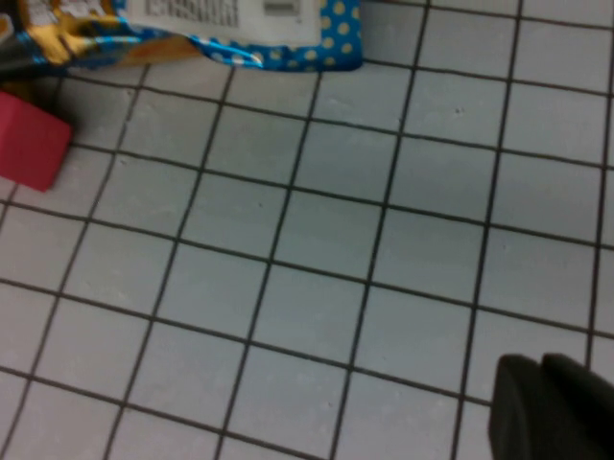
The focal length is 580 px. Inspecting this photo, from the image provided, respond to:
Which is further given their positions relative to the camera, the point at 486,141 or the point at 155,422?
the point at 486,141

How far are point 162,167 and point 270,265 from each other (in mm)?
78

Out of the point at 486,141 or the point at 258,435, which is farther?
the point at 486,141

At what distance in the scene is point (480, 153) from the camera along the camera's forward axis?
11.08 inches

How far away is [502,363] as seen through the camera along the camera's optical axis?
11.3 cm

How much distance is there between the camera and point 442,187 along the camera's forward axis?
10.93 inches

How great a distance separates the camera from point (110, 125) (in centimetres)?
30.8

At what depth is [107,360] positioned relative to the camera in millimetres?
266

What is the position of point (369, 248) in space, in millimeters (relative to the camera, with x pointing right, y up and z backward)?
(31, -3, -271)

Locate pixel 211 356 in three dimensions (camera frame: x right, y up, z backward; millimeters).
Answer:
(-42, -51, -262)

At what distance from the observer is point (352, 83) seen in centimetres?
30.2

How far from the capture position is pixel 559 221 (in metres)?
0.266

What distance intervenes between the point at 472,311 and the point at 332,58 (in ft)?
0.431

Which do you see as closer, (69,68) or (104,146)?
(69,68)

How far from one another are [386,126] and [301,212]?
0.062 metres

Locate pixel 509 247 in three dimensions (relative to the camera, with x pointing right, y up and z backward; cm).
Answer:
(9.3, -0.2, -26.4)

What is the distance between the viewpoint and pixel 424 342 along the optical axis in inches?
9.99

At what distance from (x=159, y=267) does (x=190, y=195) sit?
3.9cm

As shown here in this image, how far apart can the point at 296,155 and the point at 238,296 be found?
7.7cm

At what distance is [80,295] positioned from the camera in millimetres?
277

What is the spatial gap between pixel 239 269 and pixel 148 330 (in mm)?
50
